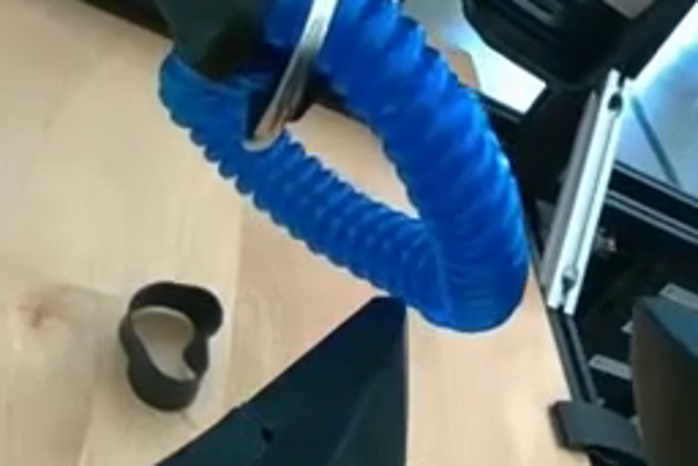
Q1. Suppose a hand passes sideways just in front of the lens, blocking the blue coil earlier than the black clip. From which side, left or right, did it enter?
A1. right

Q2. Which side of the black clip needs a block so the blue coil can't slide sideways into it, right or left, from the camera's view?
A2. right

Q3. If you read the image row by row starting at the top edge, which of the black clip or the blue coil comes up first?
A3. the blue coil

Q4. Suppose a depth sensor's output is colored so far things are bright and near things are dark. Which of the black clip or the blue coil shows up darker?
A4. the blue coil

